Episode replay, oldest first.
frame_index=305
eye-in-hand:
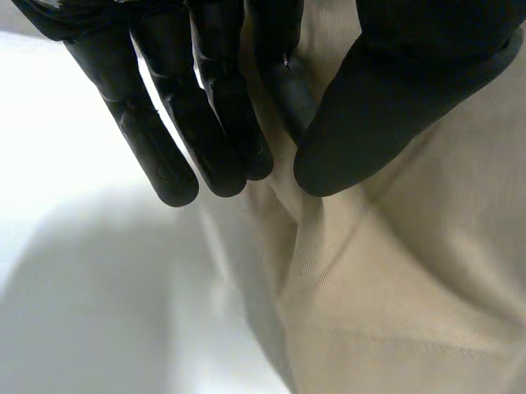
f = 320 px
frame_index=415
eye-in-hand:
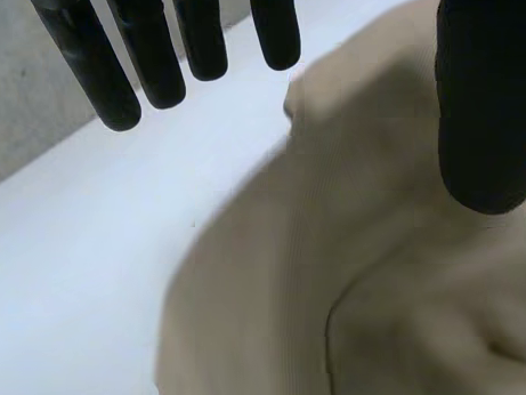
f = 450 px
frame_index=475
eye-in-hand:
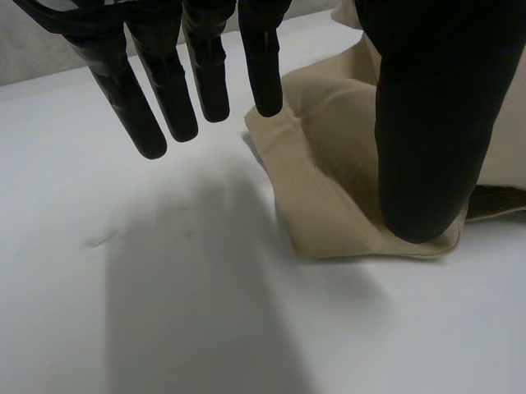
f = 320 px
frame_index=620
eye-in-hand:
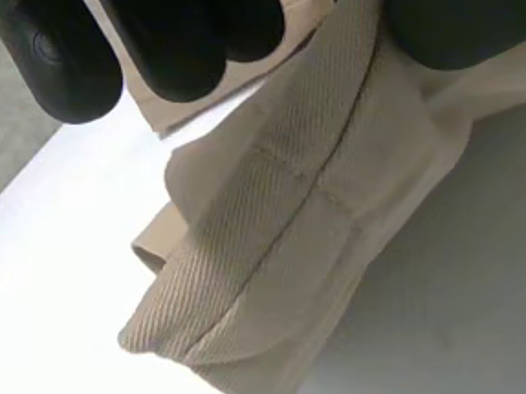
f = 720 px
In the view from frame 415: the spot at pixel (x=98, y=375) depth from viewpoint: 0.270 meters
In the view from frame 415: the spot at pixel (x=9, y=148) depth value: 0.601 meters
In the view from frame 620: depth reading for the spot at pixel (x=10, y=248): 0.536 meters
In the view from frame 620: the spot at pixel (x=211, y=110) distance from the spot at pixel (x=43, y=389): 0.183 meters
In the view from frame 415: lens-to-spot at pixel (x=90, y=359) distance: 0.282 meters
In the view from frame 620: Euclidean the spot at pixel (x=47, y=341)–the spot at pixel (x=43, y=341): 0.005 meters
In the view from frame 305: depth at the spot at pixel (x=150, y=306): 0.320 meters
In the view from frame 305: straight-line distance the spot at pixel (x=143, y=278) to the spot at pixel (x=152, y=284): 0.012 meters
